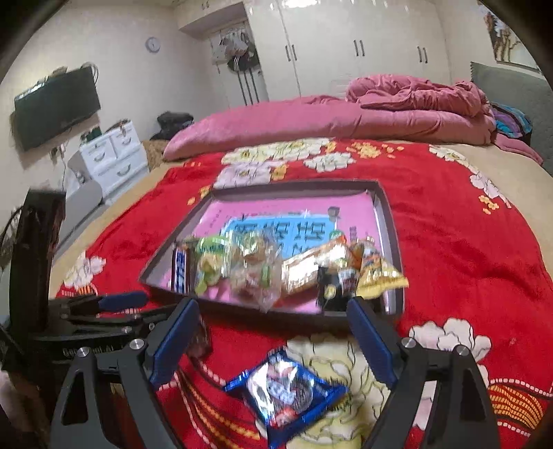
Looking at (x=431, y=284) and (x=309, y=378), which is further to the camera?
(x=431, y=284)

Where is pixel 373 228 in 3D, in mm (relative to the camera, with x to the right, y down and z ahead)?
(129, -17, 255)

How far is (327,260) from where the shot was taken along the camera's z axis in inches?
8.19

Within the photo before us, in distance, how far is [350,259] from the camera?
0.20 m

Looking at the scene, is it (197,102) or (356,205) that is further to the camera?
(197,102)

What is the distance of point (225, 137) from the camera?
646 mm

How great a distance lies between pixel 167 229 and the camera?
14.38 inches

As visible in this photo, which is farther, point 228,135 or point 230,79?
point 230,79

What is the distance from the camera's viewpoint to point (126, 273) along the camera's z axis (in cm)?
29.5

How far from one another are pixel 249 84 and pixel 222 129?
280.6cm

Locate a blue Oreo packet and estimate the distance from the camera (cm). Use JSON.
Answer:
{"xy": [285, 389], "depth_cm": 12.7}

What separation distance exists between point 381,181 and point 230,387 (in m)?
0.36

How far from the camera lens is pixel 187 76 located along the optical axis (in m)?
2.05

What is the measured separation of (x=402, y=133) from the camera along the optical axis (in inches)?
20.61

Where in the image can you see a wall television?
[55, 107]

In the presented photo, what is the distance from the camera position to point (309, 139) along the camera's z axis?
53.1 cm

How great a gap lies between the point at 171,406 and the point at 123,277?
237 millimetres

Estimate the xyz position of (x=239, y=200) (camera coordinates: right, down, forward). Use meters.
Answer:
(-0.063, -0.075, 0.379)

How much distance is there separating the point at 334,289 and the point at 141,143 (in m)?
1.83
